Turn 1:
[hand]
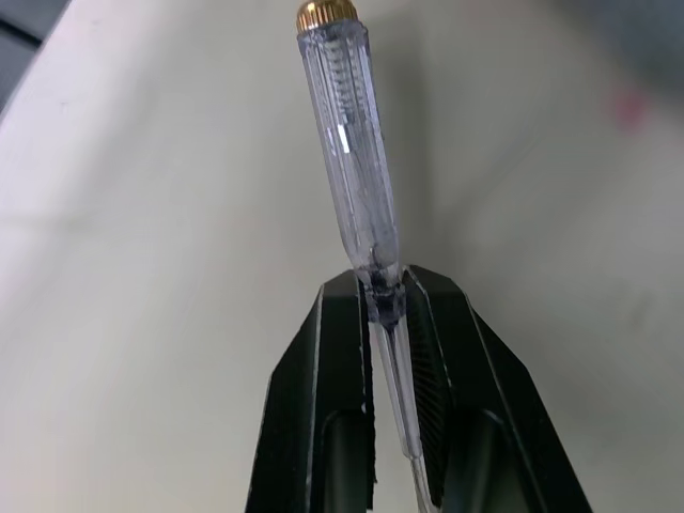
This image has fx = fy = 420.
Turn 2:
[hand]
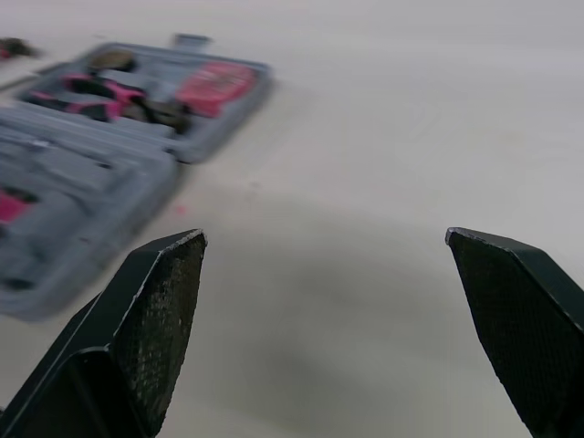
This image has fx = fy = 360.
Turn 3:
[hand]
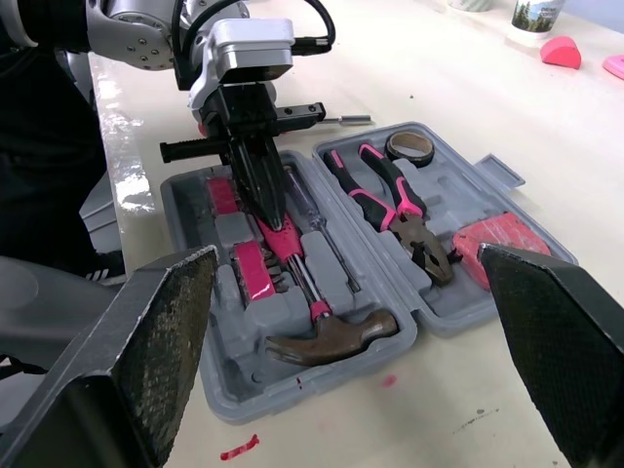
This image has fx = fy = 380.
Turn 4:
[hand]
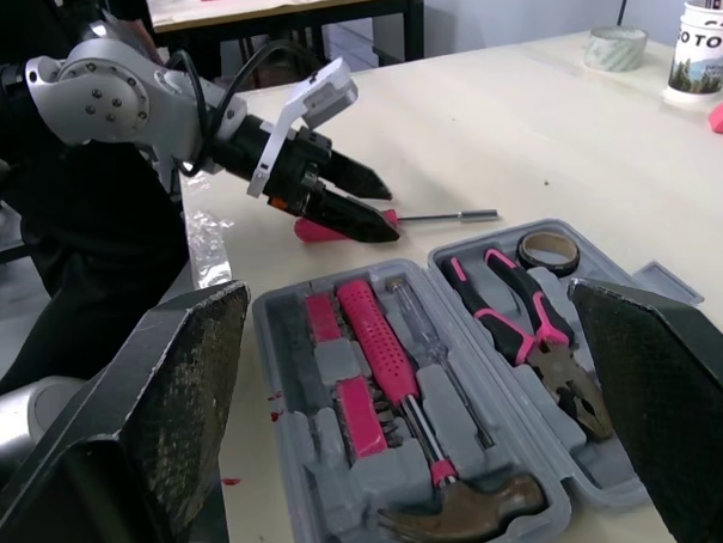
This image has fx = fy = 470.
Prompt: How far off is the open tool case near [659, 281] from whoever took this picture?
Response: About 29.7 cm.

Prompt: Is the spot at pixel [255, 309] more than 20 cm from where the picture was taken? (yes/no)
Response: Yes.

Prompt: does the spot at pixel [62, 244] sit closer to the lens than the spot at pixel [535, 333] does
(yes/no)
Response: No.

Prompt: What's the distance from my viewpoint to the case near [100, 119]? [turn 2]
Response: About 26.9 cm.

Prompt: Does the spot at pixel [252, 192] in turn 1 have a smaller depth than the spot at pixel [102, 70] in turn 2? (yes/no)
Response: Yes.

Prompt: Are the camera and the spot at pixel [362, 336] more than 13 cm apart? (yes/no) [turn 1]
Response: No.

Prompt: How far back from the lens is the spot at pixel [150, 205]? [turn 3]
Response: About 31.2 cm.

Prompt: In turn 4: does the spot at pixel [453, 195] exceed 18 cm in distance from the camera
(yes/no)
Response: Yes.

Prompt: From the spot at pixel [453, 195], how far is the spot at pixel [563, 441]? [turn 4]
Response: About 25.5 cm.

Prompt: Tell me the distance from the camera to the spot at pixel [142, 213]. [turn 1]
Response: About 10.7 cm.

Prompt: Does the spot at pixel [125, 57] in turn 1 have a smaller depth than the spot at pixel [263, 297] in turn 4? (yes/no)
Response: Yes.

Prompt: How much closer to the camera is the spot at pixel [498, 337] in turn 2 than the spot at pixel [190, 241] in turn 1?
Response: 2.8 cm.

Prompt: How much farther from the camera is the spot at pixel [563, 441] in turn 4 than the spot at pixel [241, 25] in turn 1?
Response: 13.4 cm.

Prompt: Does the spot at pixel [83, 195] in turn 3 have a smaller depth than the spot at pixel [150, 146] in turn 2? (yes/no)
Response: No.

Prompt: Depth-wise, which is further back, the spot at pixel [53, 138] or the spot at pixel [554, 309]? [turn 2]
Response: The spot at pixel [53, 138].

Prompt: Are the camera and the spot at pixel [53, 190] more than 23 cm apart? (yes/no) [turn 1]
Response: No.

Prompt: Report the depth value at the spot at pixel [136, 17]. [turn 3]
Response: About 27.9 cm.

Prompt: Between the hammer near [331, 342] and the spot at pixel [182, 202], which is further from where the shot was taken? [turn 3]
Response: The spot at pixel [182, 202].

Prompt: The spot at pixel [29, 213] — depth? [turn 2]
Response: About 20.6 cm.

